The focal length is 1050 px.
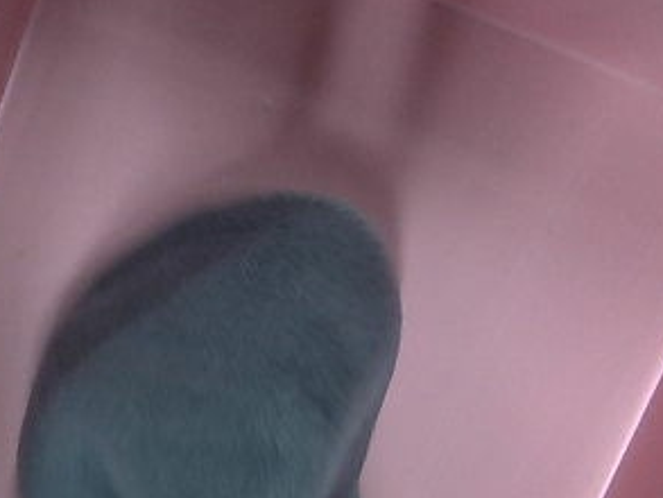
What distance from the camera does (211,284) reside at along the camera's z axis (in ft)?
0.777

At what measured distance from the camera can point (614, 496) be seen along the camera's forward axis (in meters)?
0.345

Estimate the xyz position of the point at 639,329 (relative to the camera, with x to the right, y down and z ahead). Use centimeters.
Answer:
(9.7, 2.6, 34.2)

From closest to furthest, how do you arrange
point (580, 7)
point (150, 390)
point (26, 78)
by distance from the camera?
1. point (150, 390)
2. point (580, 7)
3. point (26, 78)

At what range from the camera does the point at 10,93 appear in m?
0.306

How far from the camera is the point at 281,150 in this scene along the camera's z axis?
1.046 feet

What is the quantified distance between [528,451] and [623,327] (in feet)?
0.163

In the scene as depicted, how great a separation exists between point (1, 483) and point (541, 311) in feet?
0.589

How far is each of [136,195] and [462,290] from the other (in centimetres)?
10.5

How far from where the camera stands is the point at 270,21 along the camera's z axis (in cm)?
31.3

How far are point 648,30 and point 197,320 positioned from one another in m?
0.146

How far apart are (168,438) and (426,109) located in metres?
0.176

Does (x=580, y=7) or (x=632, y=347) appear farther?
(x=632, y=347)

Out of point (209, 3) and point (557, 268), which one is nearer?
point (209, 3)

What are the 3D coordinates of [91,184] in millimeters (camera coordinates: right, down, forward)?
(-73, -20, 313)

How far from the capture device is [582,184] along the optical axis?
1.089 feet

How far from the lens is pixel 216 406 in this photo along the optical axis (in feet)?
0.575

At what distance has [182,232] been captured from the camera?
317 mm

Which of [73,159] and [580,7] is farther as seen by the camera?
[73,159]

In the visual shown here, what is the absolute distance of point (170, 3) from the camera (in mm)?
309

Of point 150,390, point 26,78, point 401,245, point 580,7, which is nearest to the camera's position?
point 150,390

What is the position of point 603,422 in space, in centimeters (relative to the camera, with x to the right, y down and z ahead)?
(8.7, 5.6, 34.5)

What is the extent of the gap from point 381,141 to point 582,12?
6.9cm
